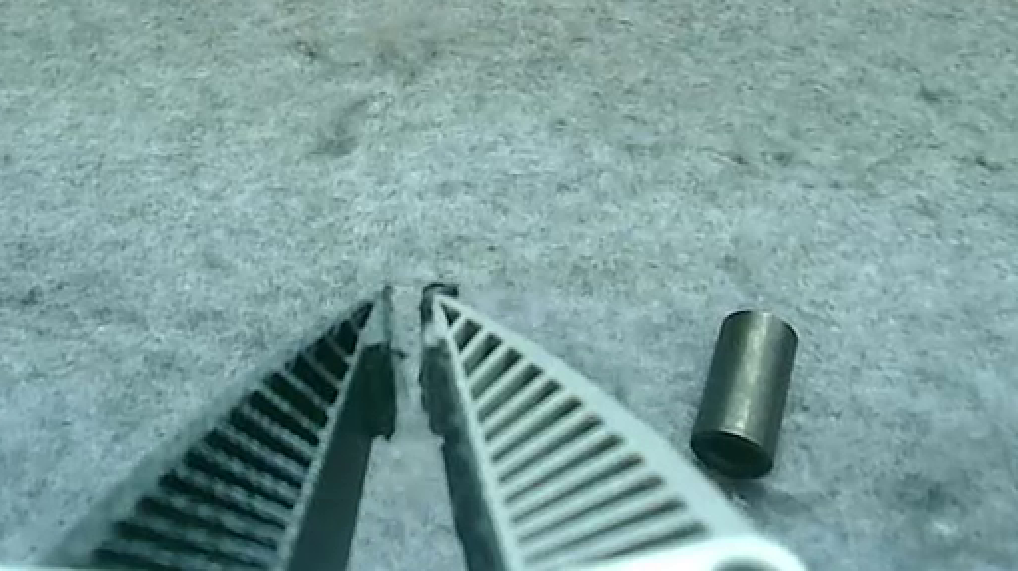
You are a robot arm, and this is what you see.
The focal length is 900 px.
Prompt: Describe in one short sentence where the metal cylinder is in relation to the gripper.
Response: The metal cylinder is on the fuzzy surface, to the right of the gripper.

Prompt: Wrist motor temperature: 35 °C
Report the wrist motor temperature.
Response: 35 °C

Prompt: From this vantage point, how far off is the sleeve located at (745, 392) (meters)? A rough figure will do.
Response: That's 0.20 meters.

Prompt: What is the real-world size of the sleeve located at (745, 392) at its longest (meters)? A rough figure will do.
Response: Estimated 0.04 meters.

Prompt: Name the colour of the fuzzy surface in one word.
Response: Grey

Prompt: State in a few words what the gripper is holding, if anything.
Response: Nothing, it's empty.

